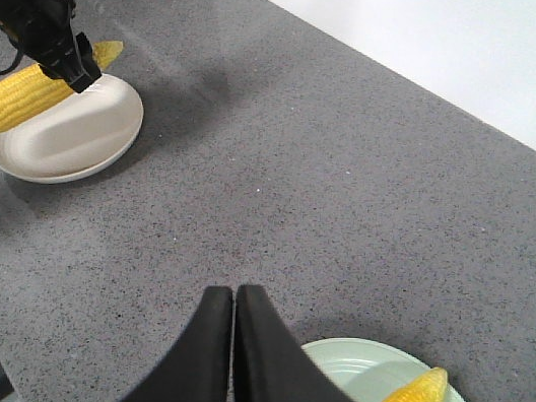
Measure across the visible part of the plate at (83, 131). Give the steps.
Physical size ≈ 17.7 cm
Endpoints: (5, 171), (141, 103)
Size in pixels = √((141 − 5)² + (171 − 103)²) = 152 px
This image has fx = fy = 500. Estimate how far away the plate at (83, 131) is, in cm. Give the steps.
Distance = focal length × physical size ÷ size in pixels = 500 × 17.7 ÷ 152 = 58.2 cm
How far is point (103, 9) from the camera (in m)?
0.81
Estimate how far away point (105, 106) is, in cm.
65.3
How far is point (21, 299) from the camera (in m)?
0.49
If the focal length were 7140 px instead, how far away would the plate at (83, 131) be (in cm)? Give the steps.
Distance = focal length × physical size ÷ size in pixels = 7140 × 17.7 ÷ 152 = 831.4 cm
